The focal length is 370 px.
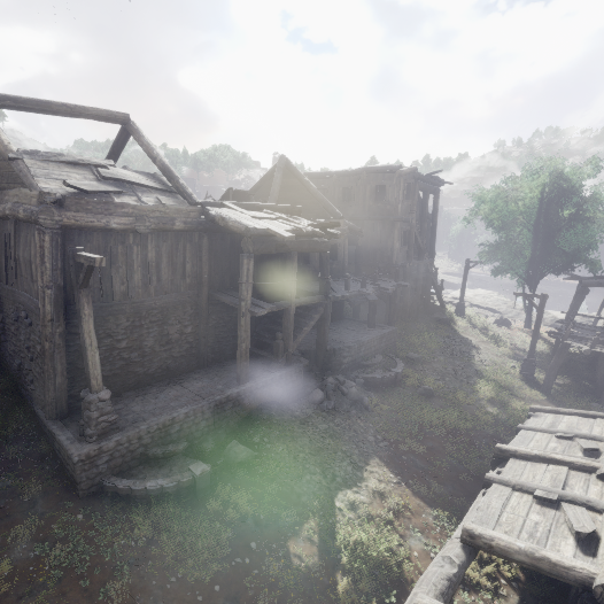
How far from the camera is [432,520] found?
402 inches

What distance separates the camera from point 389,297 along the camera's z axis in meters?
21.6

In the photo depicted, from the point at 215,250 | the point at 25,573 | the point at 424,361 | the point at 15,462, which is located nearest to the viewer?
the point at 25,573

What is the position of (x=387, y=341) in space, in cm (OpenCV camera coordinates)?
(442, 211, 1932)

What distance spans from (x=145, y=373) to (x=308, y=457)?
20.0 ft

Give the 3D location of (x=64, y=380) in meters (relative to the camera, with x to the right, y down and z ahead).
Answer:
(-6.59, 2.19, 9.71)

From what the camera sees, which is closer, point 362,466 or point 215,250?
point 362,466

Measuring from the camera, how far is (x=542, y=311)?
2016cm

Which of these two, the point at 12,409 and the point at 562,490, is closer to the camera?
the point at 562,490

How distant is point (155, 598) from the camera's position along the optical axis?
6.73 meters

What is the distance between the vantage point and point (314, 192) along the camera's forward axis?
67.6 feet

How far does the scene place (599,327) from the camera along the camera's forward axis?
2377cm

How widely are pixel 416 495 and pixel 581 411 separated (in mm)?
6860

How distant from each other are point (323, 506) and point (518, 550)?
4755 millimetres

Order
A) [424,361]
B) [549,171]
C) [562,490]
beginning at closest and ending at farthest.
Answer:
[562,490] < [424,361] < [549,171]

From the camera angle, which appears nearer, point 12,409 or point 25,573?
point 25,573

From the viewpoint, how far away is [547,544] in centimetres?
682

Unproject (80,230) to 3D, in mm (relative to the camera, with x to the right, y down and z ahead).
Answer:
(-6040, -1939, 9869)

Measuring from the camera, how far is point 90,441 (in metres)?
8.68

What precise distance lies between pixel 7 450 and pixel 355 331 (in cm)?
1497

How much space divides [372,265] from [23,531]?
21319 mm

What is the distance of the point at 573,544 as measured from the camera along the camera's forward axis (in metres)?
6.80

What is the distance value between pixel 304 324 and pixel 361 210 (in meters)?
12.1
